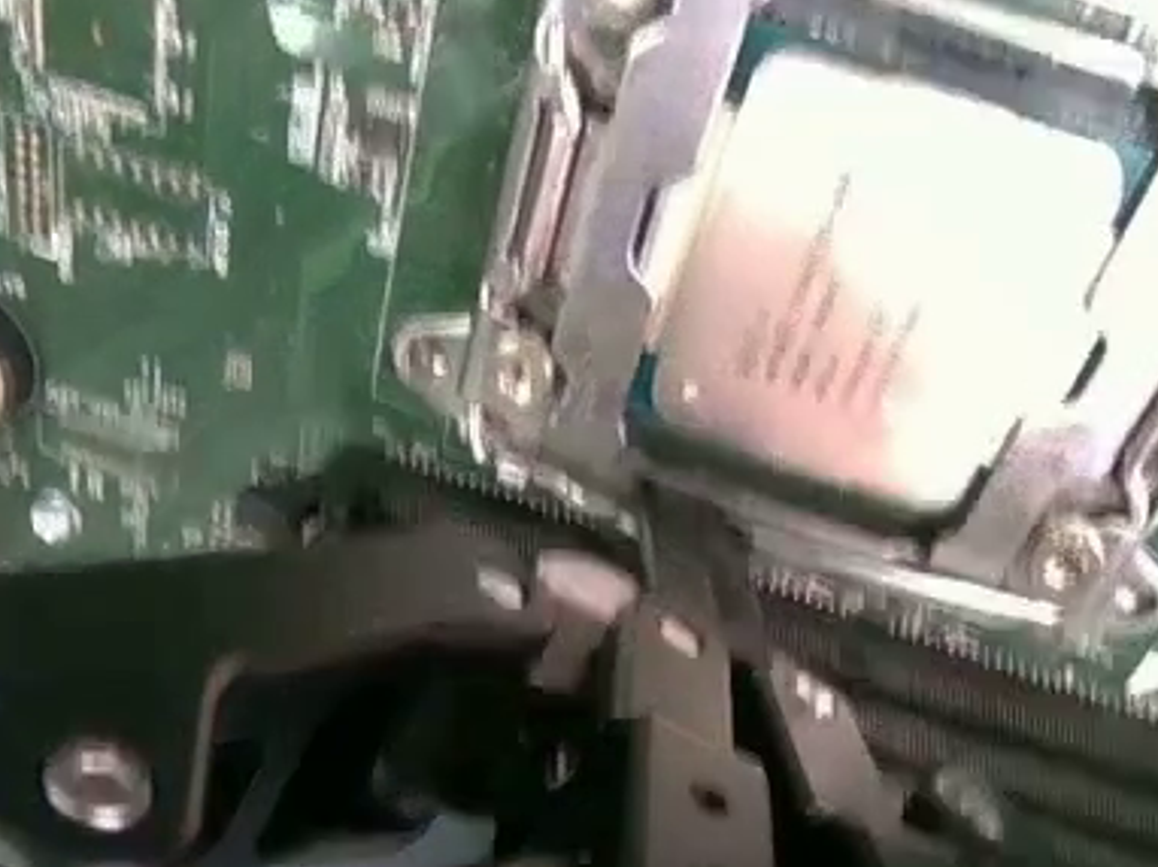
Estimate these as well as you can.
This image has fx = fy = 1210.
### Suppose a sound pulse were emitted from the camera. Which would it hit later, the black linkage or the cpu?
a. the cpu
b. the black linkage
a

### Which way would a fan aimed from the cpu at the black linkage push the air, right or left as seen by the camera?
a. left
b. right
a

### Looking at this photo directly, which side of the picture is the cpu on, left or right?
a. left
b. right
b

### If this image loads line by line from the top down, which of the cpu or the black linkage appears on screen first?
a. the cpu
b. the black linkage
a

